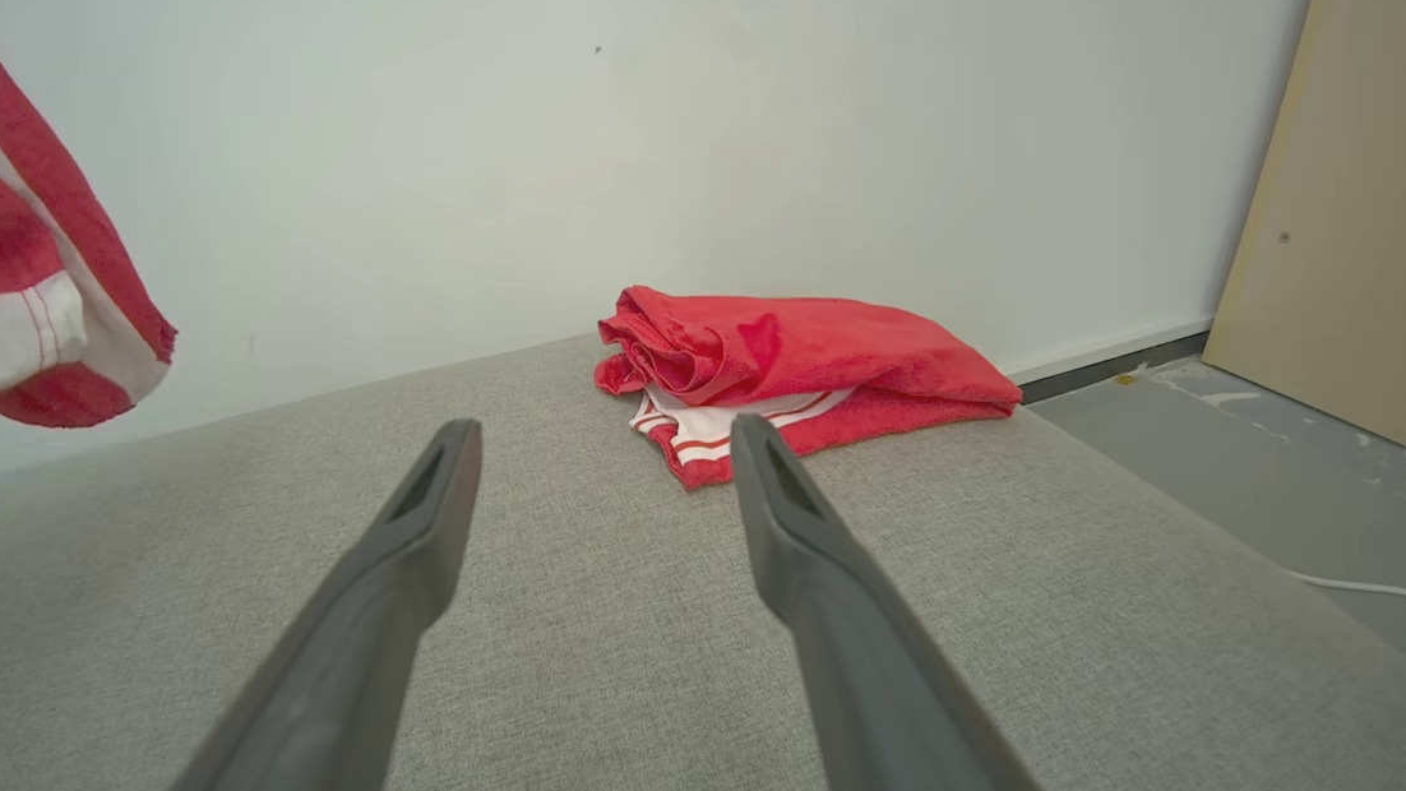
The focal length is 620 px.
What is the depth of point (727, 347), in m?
0.305
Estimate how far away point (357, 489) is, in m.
0.321
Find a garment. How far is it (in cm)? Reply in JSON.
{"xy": [840, 366], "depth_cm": 32.0}
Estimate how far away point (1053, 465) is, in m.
0.301
